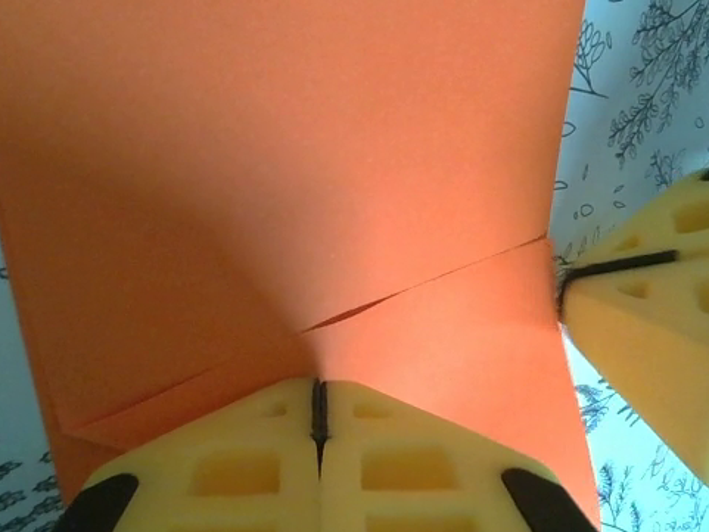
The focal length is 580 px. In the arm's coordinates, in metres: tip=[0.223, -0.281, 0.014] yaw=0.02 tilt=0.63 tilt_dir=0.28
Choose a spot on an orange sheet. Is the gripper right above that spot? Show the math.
Orange sheet: at (267, 72)
Spot straight below the gripper: (313, 404)
Offset right in the picture ≈ -0.007 m
Offset up in the picture ≈ 0.054 m
Picture right, in the arm's axes = (cos(yaw), sin(yaw)) = (cos(0.02), sin(0.02)) = (1.000, 0.020)
Picture up, in the arm's axes = (-sin(yaw), cos(yaw)) = (-0.020, 1.000)
Move = offset right × picture right + offset up × picture up = -0.007 × (1.000, 0.020) + 0.054 × (-0.020, 1.000) = (-0.008, 0.054) m
New position = tip + move = (0.223, -0.281) + (-0.008, 0.054) = (0.215, -0.227) m
Distance to move = √((-0.008)² + 0.054²) = 0.055 m
Lined up (within 0.02 m)? 0.055 ≥ 0.02, so no
